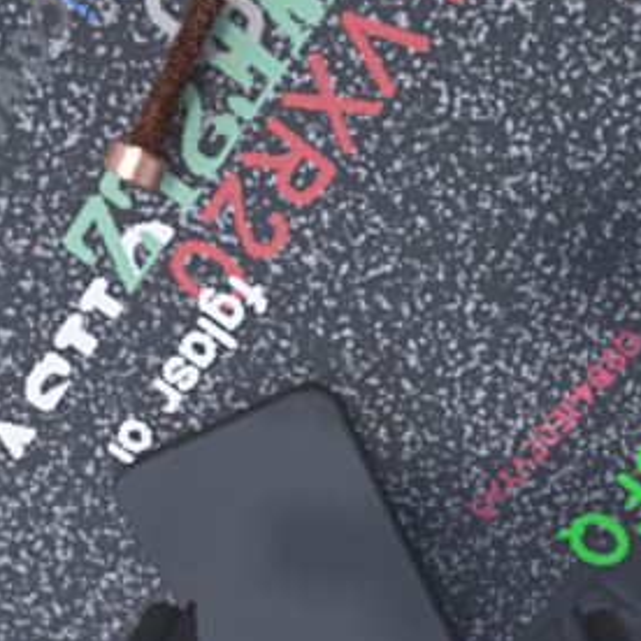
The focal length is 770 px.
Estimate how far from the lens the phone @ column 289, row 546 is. It's 23.5 centimetres away.
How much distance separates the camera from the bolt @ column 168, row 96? 21.1 centimetres, roughly.
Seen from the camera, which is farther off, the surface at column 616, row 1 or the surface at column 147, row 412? The surface at column 147, row 412, by depth.
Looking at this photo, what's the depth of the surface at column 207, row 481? Around 23.3 centimetres.
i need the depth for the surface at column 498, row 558 The camera is 23.9 centimetres from the surface at column 498, row 558.
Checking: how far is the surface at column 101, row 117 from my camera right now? Close to 22.5 centimetres.
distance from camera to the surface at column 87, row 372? Somewhere near 23.9 centimetres.
